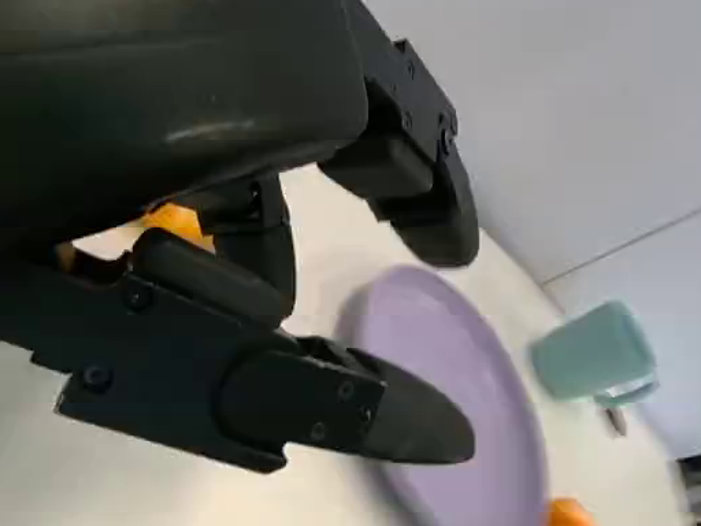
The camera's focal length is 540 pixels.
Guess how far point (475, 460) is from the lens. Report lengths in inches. 15.1in
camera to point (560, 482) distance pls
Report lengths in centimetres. 46.6cm
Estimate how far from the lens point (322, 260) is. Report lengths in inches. 14.8in
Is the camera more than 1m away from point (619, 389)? no
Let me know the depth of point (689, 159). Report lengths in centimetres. 52.5cm
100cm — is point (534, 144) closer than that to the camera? yes
